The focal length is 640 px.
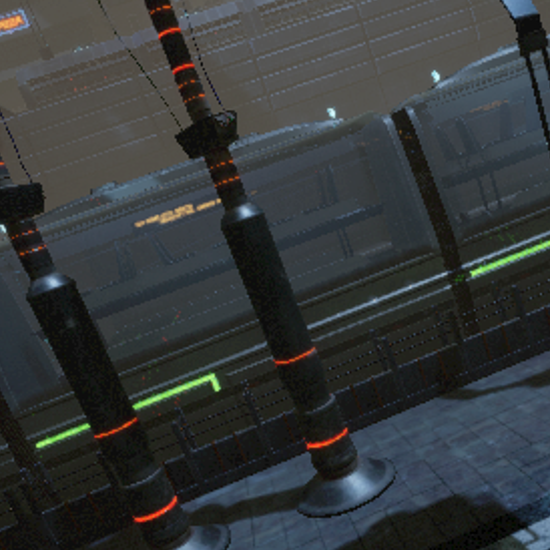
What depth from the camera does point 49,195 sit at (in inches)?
1370

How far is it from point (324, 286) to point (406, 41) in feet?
83.9

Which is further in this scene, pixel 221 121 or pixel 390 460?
pixel 390 460

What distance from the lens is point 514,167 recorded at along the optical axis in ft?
61.9

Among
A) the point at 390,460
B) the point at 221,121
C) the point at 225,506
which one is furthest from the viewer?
the point at 225,506

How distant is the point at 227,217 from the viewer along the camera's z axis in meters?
8.00

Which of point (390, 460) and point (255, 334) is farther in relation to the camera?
point (255, 334)

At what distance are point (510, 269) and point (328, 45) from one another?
2621cm

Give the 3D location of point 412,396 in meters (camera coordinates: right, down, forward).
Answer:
(2.34, 2.07, 10.39)

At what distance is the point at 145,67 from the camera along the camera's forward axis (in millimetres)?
35029

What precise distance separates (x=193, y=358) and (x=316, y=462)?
3.84 metres

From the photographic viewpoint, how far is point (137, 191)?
40.2ft

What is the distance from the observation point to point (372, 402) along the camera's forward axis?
1037cm

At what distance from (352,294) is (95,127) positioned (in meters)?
26.1

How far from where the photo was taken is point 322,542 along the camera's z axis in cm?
735

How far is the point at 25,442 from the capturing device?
39.6 ft

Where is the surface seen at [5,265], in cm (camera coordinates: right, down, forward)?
(-1329, -14, 3463)

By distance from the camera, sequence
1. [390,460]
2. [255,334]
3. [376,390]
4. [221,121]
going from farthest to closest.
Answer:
1. [255,334]
2. [376,390]
3. [390,460]
4. [221,121]

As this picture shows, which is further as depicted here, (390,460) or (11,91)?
(11,91)

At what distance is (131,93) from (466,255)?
86.9ft

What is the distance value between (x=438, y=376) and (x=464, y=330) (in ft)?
9.32

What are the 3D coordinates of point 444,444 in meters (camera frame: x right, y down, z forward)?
(2.42, 2.42, 8.61)

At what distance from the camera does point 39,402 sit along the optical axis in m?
12.3
